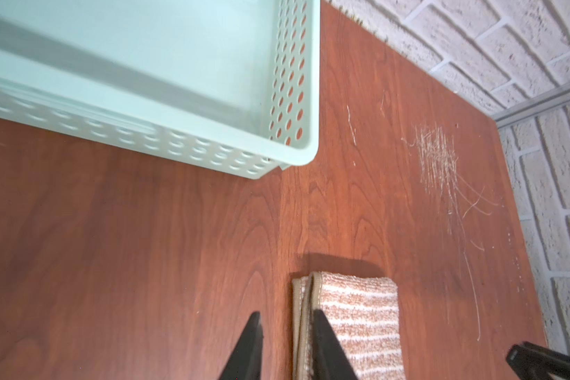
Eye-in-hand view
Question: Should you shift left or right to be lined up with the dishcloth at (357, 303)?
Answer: Going by the photo, right.

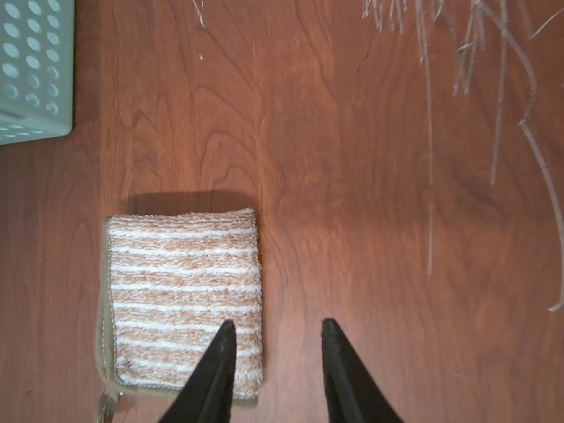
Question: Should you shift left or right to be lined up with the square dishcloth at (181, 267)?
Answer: Going by the photo, left.

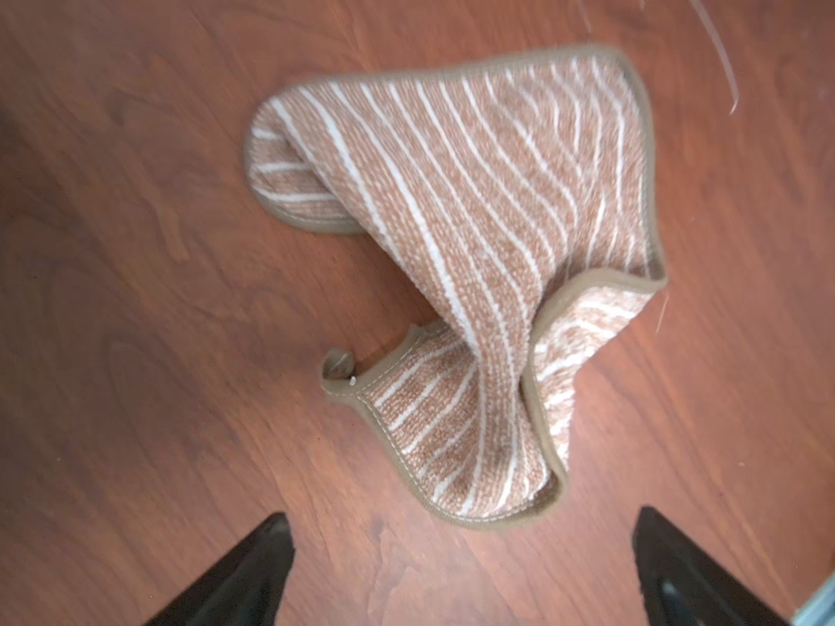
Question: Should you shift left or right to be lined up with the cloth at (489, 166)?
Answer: Going by the photo, right.

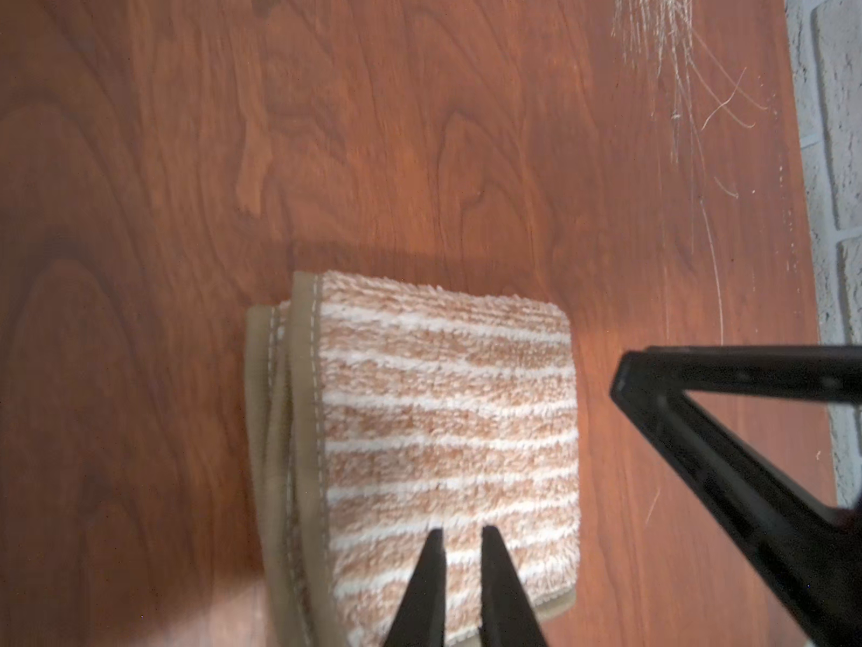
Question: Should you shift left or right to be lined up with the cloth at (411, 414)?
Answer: Going by the photo, left.

